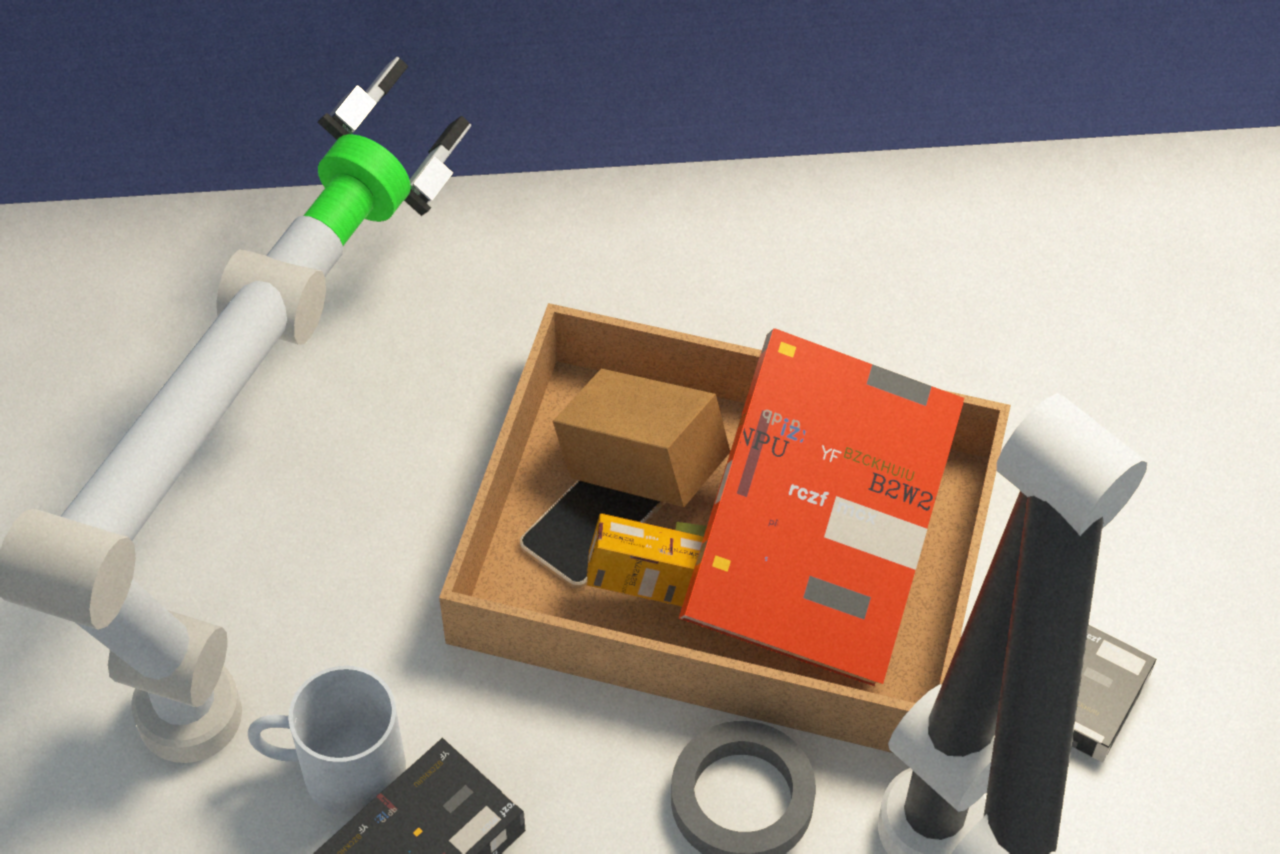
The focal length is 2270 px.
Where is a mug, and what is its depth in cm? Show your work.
Location: (340, 729)
Edge pixels: (297, 690), (384, 787)
Span in pixels = √((384 − 297)² + (787 − 690)²) = 130 px
True span ≈ 10.0 cm
Distance from the camera = focal length × true span ÷ span in pixels = 2270 × 10.0 ÷ 130 = 174.6 cm
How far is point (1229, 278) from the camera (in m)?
2.05
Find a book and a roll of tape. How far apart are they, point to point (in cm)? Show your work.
Book: at (823, 508), depth ≈ 178.7 cm
Roll of tape: at (751, 745), depth ≈ 176.8 cm
Offset across the image ≈ 19.3 cm
Depth offset = 178.7 − 176.8 = 1.9 cm
Distance = √(offset across the image² + depth offset²) = √(19.3² + 1.9²) = 19.4 cm
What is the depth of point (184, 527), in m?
1.90
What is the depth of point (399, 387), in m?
1.98
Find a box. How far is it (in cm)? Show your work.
Location: (642, 436)
Edge pixels: (558, 415), (725, 457)
Span in pixels = √((725 − 558)² + (457 − 415)²) = 172 px
True span ≈ 14.2 cm
Distance from the camera = focal length × true span ÷ span in pixels = 2270 × 14.2 ÷ 172 = 187.4 cm
